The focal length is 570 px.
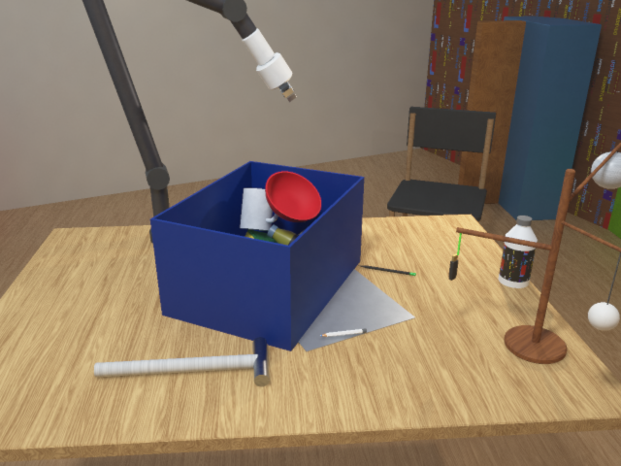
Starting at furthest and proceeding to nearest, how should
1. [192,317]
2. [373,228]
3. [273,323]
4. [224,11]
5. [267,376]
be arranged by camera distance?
[373,228] → [224,11] → [192,317] → [273,323] → [267,376]

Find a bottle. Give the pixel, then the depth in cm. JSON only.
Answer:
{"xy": [518, 255], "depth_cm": 126.7}

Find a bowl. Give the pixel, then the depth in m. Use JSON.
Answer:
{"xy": [292, 197], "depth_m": 1.306}

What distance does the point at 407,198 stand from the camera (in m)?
2.843

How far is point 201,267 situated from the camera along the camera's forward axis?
1.087 m

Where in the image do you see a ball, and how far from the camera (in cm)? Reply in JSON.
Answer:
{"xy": [613, 171], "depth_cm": 102.8}

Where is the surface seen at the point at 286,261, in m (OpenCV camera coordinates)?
(-0.042, 0.050, 1.000)

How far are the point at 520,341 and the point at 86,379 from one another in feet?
2.626

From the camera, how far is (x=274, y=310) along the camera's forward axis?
3.461 ft

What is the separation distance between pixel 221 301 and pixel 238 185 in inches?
14.70

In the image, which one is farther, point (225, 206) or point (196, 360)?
point (225, 206)

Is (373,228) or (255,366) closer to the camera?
(255,366)

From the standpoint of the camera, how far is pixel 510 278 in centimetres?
129.4

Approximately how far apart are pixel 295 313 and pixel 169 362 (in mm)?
244

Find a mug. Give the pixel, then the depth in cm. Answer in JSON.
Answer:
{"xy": [256, 211], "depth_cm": 129.7}

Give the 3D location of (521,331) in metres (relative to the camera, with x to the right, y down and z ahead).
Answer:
(0.408, 0.191, 1.122)

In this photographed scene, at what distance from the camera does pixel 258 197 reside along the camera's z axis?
4.258ft

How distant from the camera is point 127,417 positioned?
0.913 metres

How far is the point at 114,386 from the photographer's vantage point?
98.0cm

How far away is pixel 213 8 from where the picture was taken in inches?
51.81

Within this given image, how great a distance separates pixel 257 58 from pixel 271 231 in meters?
0.438
